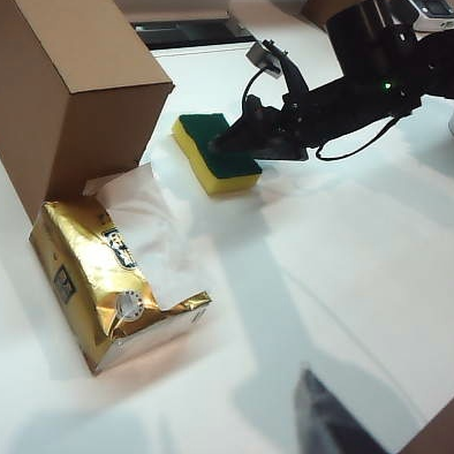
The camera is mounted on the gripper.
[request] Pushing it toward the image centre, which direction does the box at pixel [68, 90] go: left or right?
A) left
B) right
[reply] B)
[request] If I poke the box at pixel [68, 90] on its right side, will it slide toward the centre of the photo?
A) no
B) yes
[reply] A)
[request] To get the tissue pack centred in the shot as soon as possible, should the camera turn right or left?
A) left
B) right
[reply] A)
